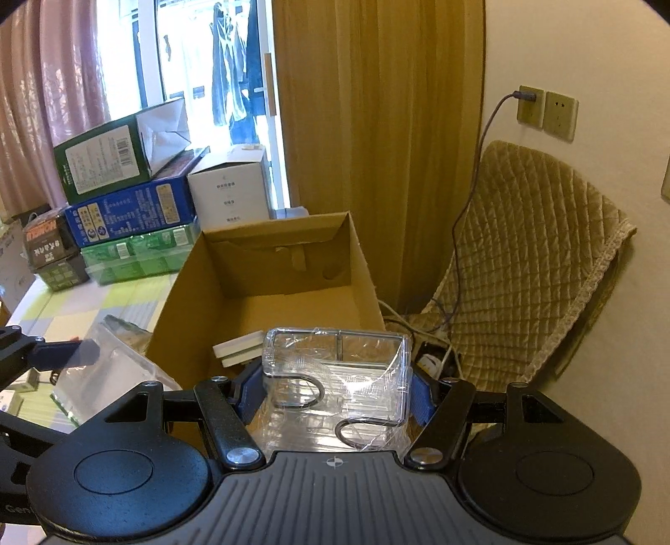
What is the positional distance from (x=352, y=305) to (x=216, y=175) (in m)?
0.31

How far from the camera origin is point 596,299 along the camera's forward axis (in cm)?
40.6

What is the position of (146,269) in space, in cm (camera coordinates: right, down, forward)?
(-36.7, -4.1, 53.7)

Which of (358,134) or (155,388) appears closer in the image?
(155,388)

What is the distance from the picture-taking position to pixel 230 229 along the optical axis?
41.1 centimetres

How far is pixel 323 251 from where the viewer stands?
17.61 inches

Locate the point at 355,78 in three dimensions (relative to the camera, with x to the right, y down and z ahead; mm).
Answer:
(47, -457, 566)

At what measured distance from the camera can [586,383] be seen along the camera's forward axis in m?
0.46

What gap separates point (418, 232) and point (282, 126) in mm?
472

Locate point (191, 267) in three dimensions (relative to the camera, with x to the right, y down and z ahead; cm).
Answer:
(-18.0, -2.9, 36.7)

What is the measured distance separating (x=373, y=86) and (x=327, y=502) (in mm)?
730

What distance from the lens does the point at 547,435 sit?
5.4cm

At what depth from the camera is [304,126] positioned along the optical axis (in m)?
0.62

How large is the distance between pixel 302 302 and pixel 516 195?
481mm

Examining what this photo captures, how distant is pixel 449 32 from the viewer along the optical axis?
1.663 feet

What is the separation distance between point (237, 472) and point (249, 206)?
1.716ft

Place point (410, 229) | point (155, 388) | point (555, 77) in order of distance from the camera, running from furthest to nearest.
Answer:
point (410, 229) > point (555, 77) > point (155, 388)

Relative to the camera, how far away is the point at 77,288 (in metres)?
0.54

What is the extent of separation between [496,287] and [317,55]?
2.099 feet

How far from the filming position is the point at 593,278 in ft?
1.21

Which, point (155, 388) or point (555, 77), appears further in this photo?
point (555, 77)

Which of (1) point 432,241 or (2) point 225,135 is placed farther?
(2) point 225,135

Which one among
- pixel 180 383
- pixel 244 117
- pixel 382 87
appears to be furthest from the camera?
pixel 244 117
